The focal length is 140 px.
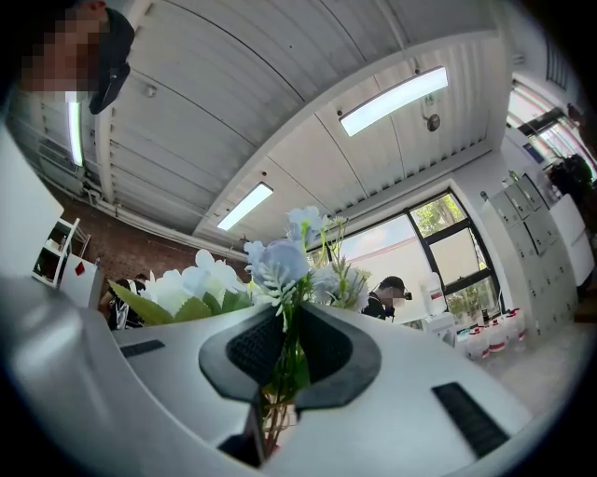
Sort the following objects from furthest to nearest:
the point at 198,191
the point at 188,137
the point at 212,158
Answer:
1. the point at 198,191
2. the point at 212,158
3. the point at 188,137

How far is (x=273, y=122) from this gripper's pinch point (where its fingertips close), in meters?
1.735

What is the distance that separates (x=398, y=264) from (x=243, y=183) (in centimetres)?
282.7

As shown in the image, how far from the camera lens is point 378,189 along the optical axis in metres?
2.215

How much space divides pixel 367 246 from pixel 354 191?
3.611 feet

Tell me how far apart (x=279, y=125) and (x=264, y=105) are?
10.40 inches

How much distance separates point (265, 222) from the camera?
2.827 metres

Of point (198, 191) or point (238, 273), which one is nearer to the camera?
point (198, 191)

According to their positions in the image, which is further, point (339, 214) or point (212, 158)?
point (339, 214)

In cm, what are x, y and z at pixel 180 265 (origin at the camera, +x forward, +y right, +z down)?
(243.7, -236.6, 62.6)

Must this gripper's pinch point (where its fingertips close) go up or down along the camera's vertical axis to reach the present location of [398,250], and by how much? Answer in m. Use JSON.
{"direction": "down", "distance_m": 0.215}

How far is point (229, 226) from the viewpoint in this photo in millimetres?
2217

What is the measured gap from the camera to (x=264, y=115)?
1.199 meters

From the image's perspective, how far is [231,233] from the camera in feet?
10.126

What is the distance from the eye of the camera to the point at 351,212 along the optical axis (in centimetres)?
254.4

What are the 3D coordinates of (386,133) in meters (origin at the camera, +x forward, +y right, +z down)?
(1.354, 1.148, -1.266)

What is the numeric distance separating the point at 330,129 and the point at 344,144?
28.4 centimetres

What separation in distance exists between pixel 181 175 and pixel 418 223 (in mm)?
3885

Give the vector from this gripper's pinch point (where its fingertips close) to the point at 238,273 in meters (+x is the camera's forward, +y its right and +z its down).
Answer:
(3.327, -1.441, 0.940)

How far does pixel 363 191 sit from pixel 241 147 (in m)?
2.002

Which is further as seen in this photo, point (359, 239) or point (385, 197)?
point (359, 239)

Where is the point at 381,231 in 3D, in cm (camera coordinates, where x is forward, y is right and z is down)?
(247.2, 168.3, -6.7)

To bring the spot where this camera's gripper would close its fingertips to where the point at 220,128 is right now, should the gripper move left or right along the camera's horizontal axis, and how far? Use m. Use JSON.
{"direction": "left", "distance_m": 0.807}

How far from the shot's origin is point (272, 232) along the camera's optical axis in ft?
10.464

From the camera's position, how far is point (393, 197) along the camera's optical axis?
82.61 inches

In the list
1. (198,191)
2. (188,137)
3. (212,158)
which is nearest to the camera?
(188,137)

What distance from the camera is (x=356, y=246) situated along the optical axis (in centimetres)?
273.0
